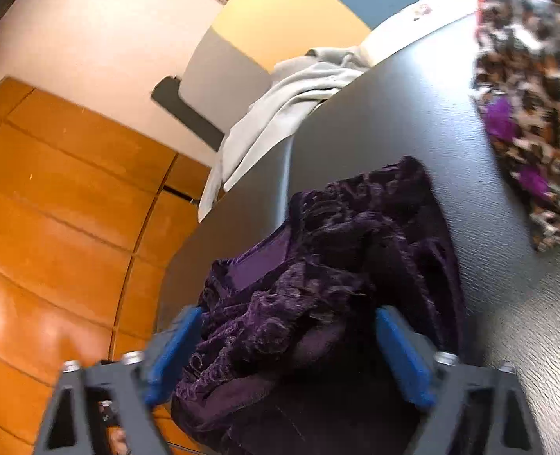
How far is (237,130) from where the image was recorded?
2.766 feet

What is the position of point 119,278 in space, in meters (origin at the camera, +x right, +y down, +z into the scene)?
(-0.765, 0.230, 0.939)

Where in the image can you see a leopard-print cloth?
(535,114)

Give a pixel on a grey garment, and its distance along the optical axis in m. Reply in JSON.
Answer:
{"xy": [289, 99], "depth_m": 0.625}

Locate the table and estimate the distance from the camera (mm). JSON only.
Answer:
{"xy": [386, 114], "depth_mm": 236}

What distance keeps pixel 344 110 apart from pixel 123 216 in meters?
1.18

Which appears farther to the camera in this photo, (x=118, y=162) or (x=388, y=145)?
(x=118, y=162)

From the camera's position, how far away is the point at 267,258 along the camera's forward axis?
281 mm

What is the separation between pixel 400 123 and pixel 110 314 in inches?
47.69

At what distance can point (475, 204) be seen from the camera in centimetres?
12.5

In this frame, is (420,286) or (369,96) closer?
(420,286)

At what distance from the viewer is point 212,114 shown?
96.7cm

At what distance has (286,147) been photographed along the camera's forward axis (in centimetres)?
41.5

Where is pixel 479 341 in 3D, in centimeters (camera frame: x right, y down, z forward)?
(11.4, 6.4, 9.0)

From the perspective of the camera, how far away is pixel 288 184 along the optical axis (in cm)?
35.4

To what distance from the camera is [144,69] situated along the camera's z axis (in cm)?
92.8

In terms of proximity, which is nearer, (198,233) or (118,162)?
(198,233)

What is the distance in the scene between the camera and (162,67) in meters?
0.94

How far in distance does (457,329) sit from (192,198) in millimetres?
1421

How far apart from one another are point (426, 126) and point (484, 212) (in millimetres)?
108
